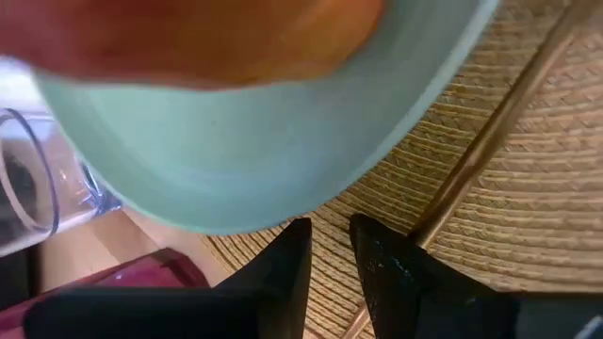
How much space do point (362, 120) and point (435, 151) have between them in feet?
0.070

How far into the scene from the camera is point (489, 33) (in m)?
0.072

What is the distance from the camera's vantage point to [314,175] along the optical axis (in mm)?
96

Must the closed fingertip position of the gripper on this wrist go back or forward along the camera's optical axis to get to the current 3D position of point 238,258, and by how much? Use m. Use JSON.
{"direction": "forward", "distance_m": 0.023}

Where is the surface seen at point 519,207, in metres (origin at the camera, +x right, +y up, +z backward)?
(0.054, -0.009, -0.076)

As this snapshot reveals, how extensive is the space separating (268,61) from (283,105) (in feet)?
0.091

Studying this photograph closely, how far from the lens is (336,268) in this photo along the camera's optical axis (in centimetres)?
11.0

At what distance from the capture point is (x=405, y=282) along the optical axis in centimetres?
6.4

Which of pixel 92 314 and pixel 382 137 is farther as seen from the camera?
pixel 382 137

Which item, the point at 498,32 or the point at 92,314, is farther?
the point at 498,32

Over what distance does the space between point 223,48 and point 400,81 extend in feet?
0.147

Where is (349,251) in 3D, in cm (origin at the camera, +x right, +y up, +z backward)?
(1.6, -2.7, -10.6)

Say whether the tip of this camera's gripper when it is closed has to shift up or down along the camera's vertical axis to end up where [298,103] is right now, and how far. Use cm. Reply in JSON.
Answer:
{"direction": "up", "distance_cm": 4.1}

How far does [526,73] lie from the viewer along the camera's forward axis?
2.75 inches

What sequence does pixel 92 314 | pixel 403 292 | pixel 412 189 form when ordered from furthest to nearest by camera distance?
pixel 412 189
pixel 403 292
pixel 92 314

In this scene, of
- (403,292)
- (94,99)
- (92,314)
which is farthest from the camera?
(94,99)

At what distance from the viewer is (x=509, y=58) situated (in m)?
0.071

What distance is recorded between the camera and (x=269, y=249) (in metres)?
0.076

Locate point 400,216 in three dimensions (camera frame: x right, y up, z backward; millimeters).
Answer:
(30, -13, -93)

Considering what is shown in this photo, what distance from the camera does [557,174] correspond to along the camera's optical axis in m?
0.071

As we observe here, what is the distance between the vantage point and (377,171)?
91 millimetres

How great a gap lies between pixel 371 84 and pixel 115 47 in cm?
6.1

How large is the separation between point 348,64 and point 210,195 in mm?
70

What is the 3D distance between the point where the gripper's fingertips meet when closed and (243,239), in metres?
0.042

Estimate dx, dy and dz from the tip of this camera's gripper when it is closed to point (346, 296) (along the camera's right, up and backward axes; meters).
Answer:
(0.005, -0.026, -0.001)

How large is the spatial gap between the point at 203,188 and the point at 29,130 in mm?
98
